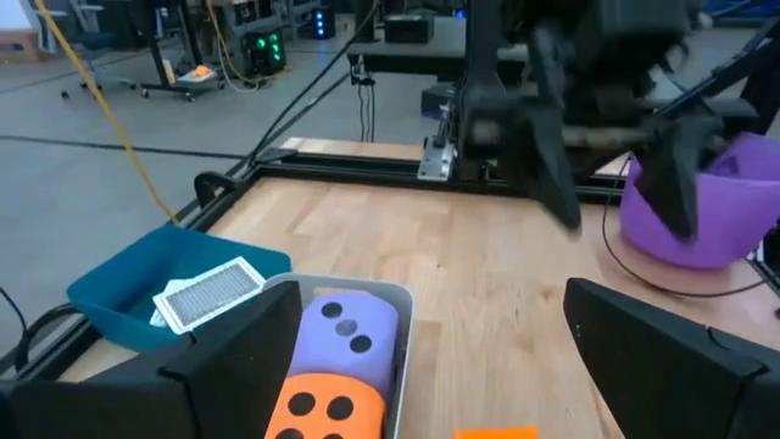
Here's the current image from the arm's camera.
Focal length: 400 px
Straight-line from the fingertips, is the dice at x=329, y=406 further than 0.4 m away?
1: Yes
2: No
2
Does shifting the gripper rightward move it toward the purple die?
1: Yes
2: No
2
what vertical direction in the picture gets the gripper away from the purple die, down or up?
1: up
2: down
1
